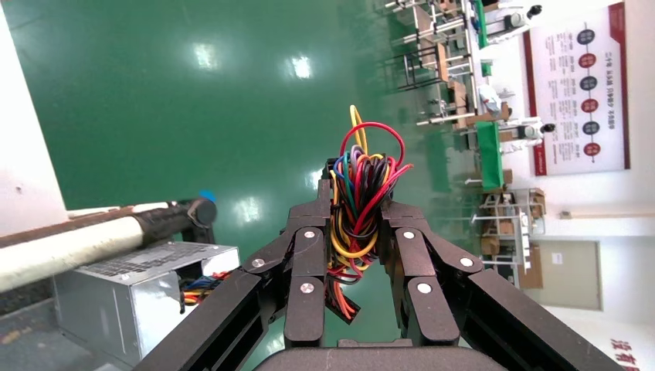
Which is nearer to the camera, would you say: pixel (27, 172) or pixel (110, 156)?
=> Pixel (27, 172)
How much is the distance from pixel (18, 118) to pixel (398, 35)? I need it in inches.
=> 130.6 inches
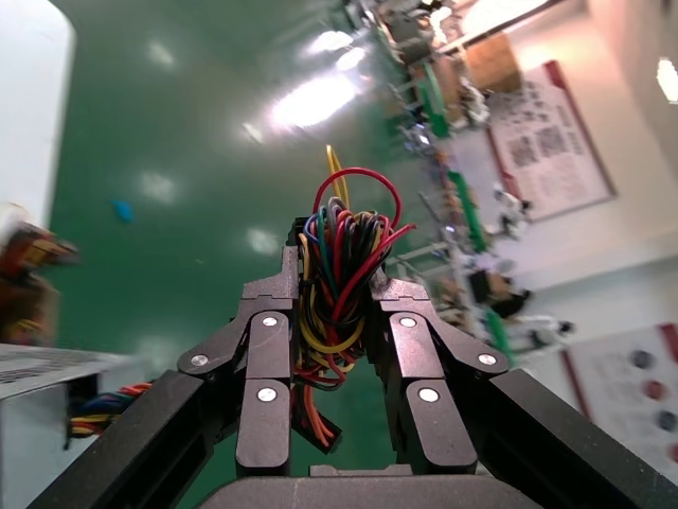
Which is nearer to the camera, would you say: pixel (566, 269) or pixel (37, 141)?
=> Pixel (37, 141)
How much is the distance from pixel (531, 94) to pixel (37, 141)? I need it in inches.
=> 275.8 inches
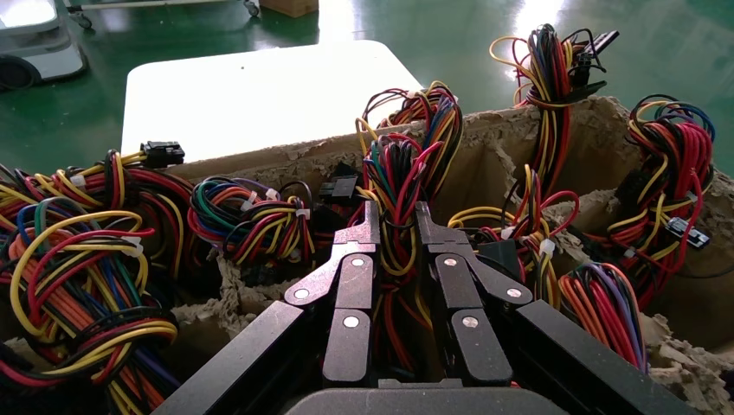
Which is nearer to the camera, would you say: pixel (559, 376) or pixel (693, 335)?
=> Pixel (559, 376)
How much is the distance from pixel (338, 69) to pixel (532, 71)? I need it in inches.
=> 24.5 inches
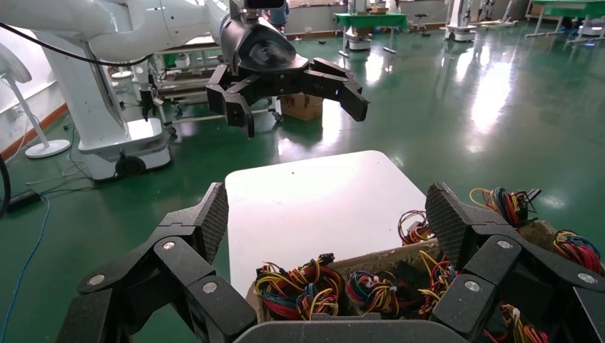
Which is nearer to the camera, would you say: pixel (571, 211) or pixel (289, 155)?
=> Pixel (571, 211)
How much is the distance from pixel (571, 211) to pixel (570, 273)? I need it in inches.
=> 89.8 inches
